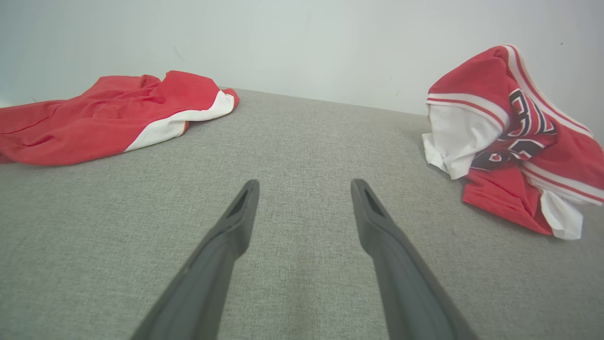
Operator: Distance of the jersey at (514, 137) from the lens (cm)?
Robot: 24.3 centimeters
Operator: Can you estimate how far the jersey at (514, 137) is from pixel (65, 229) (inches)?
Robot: 17.5 inches
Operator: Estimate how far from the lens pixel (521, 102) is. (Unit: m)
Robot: 0.228 meters
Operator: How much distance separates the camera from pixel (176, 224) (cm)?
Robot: 19.4 centimeters
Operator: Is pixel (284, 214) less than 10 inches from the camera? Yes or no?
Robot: yes
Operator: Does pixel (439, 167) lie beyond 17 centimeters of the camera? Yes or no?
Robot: yes
